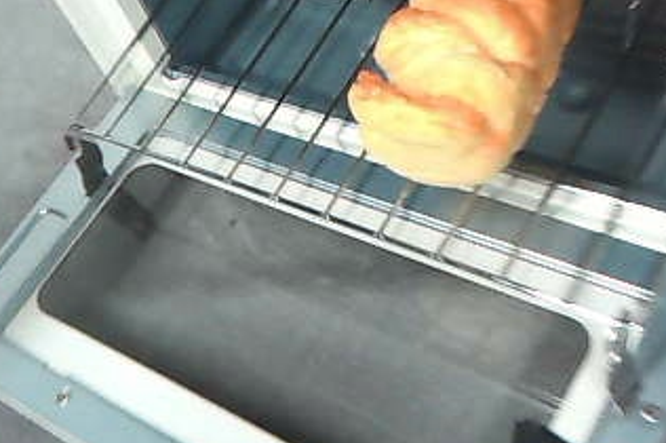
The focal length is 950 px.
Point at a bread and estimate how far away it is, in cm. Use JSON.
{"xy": [477, 41], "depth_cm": 30.7}
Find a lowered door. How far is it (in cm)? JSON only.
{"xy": [163, 418], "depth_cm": 36.7}
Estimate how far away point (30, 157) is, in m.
0.532
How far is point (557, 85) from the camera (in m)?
0.410
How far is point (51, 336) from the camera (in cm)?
40.9
